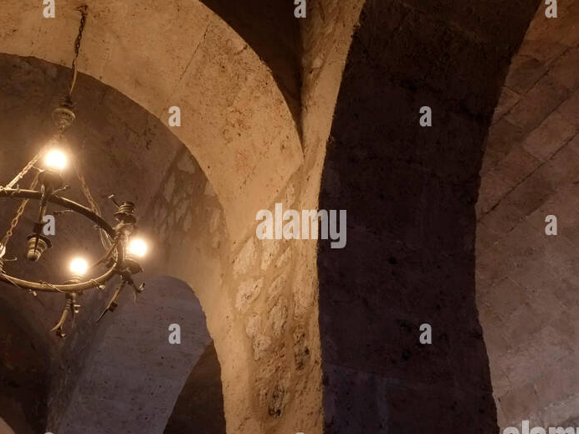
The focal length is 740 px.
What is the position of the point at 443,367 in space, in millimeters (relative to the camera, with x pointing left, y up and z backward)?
(-470, -461, -2237)

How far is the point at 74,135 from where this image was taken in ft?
16.5

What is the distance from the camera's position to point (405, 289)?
234 centimetres

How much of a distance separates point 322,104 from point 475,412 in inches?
46.8

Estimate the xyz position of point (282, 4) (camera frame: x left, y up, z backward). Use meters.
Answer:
(0.03, 0.91, -3.26)

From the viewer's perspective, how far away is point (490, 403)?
2.24 m

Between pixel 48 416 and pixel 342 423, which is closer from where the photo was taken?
pixel 342 423

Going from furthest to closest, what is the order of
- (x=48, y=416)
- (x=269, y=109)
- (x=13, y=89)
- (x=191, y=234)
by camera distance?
1. (x=48, y=416)
2. (x=13, y=89)
3. (x=191, y=234)
4. (x=269, y=109)

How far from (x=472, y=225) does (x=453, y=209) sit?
9cm

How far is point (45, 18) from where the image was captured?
10.6 ft

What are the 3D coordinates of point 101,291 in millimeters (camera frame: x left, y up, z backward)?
(1429, -570, -5643)

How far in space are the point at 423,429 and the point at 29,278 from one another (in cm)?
496

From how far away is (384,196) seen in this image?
2.49 m

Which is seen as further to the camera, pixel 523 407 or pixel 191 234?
pixel 523 407

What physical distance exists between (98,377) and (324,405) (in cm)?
377

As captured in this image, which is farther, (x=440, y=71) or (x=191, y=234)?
(x=191, y=234)

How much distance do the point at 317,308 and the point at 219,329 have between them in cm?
123

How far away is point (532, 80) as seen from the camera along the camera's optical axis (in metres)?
4.85

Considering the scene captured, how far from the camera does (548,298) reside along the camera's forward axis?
6.17m

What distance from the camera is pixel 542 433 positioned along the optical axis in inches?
257

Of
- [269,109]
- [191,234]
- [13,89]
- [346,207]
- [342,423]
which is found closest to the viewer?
[342,423]

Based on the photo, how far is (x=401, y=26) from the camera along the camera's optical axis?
103 inches

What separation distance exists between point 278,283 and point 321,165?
0.48 metres
